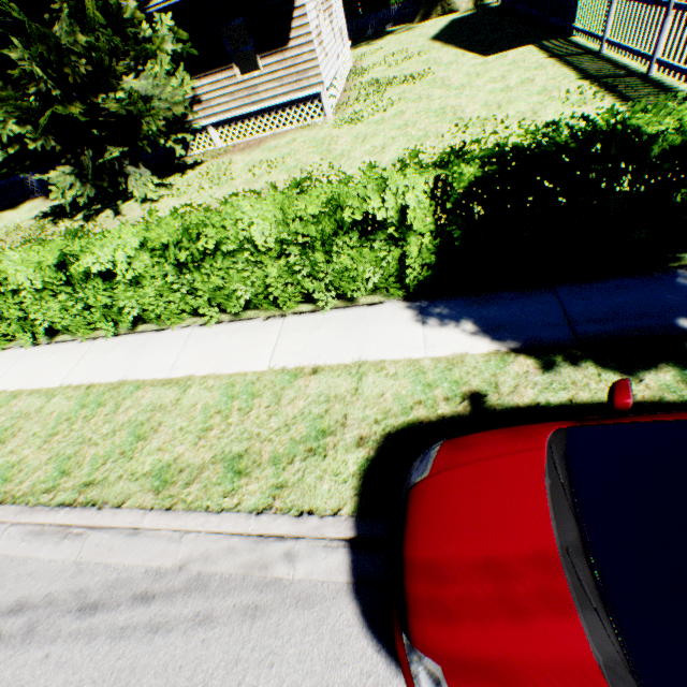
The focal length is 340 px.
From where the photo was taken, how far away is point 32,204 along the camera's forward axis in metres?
16.6

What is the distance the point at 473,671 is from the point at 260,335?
4.64 meters

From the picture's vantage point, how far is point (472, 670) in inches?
73.3

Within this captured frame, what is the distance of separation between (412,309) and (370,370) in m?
1.24

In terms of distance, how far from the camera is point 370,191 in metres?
4.54

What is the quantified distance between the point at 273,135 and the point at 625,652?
1651cm

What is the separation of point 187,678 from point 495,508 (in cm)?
299

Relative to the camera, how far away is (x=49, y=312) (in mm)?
6230

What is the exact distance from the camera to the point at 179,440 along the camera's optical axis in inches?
178

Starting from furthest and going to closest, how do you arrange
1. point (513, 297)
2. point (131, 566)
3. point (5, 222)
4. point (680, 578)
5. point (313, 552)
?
point (5, 222), point (513, 297), point (131, 566), point (313, 552), point (680, 578)

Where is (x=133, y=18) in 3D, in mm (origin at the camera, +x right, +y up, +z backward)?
(-5957, 9217, -9750)

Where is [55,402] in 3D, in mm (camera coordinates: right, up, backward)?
(-4792, -973, -5711)

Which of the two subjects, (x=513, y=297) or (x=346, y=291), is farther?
(x=346, y=291)

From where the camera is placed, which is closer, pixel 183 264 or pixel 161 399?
pixel 161 399

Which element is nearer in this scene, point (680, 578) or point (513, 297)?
point (680, 578)

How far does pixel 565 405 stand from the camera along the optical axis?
140 inches

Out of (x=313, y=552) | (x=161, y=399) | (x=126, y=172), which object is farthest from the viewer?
(x=126, y=172)

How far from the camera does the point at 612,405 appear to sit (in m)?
2.38

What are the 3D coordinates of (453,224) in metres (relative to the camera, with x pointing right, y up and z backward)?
(1.40, 1.51, -4.38)

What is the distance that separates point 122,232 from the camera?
5488mm

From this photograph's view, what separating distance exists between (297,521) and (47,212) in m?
18.2

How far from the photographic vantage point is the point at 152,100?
11477mm

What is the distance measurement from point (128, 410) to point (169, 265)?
2.32m
